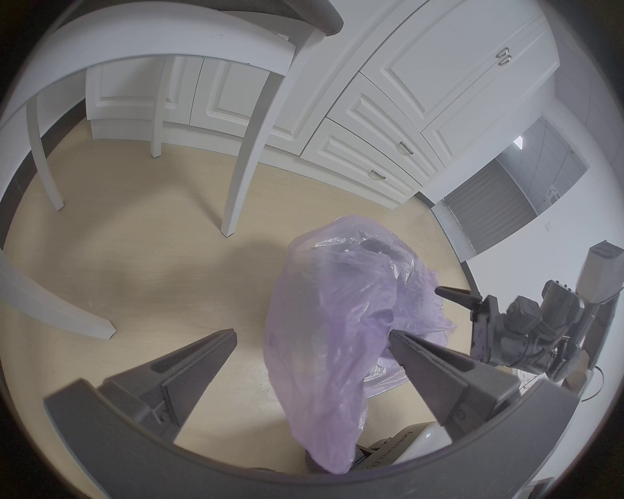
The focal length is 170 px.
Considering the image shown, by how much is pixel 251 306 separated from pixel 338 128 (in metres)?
0.623

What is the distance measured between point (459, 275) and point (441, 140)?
5.419 ft

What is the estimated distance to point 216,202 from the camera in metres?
0.410

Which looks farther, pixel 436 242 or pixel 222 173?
pixel 436 242

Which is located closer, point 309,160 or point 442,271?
point 309,160

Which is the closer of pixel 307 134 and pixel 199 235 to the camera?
pixel 199 235

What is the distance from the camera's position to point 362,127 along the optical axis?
52.1cm

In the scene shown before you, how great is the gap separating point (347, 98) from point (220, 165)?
0.468 m

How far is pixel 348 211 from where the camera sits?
748 mm

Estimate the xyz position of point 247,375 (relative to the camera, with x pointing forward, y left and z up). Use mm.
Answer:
(263, 122, -238)

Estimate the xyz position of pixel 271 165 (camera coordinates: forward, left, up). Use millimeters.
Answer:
(622, 160, 340)

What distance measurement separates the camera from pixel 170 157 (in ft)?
1.267

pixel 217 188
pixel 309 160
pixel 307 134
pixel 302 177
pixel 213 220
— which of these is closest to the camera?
pixel 213 220

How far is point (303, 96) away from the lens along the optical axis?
15.56 inches

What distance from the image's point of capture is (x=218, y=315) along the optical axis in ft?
0.955

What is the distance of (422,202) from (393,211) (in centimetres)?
140.9

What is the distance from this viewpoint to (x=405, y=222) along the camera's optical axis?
115.2 cm

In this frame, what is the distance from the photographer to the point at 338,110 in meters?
0.452

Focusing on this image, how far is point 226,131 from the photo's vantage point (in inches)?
17.14

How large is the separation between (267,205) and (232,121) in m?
0.296

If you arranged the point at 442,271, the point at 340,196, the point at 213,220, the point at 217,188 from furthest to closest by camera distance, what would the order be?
1. the point at 442,271
2. the point at 340,196
3. the point at 217,188
4. the point at 213,220

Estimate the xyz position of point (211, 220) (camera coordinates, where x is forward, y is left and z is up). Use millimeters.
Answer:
(378, 251, 75)

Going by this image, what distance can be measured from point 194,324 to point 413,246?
3.867ft
